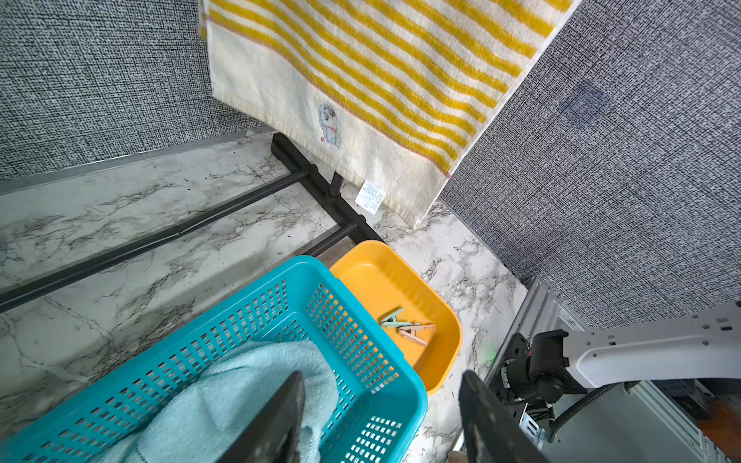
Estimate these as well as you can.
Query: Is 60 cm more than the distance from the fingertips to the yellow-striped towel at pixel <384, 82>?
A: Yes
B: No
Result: A
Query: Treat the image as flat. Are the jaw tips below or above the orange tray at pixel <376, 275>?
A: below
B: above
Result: A
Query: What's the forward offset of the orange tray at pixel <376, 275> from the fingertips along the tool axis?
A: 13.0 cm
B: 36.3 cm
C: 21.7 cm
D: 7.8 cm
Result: B
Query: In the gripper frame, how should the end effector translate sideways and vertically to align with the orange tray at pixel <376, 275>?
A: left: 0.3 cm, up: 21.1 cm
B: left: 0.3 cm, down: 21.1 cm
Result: B
